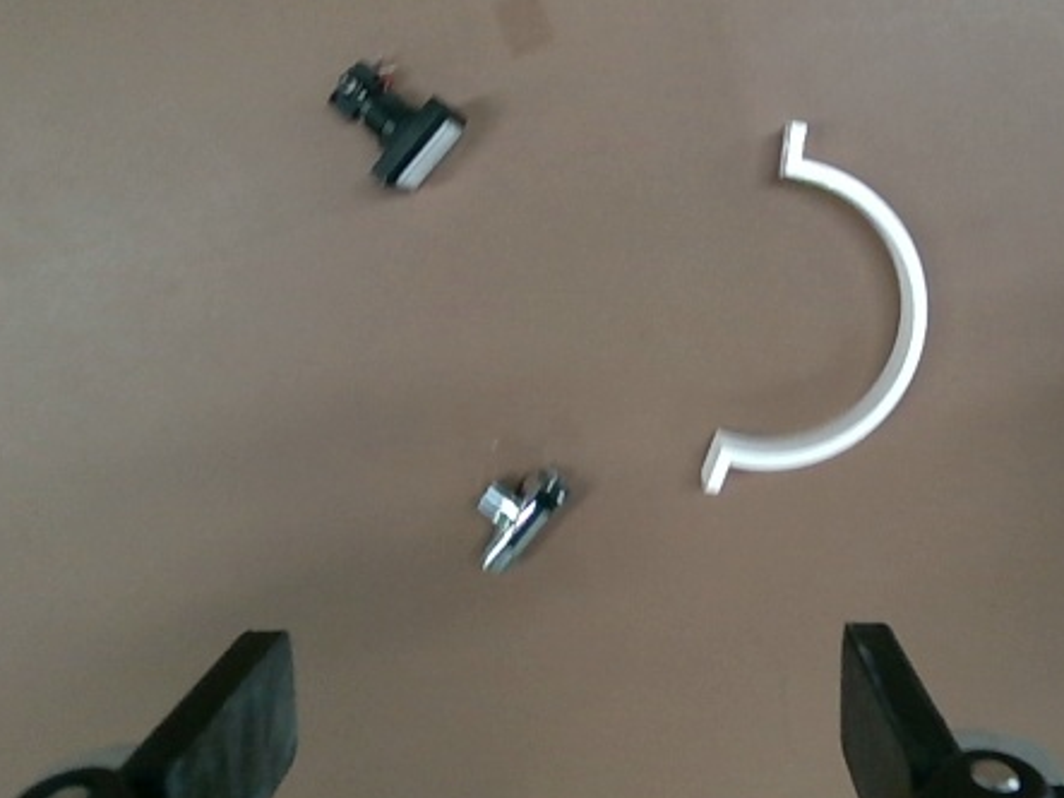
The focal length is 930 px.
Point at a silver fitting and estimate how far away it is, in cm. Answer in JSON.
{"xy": [524, 503], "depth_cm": 49.7}
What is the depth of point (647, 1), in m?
0.479
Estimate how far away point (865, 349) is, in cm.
50.0
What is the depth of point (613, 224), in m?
0.493
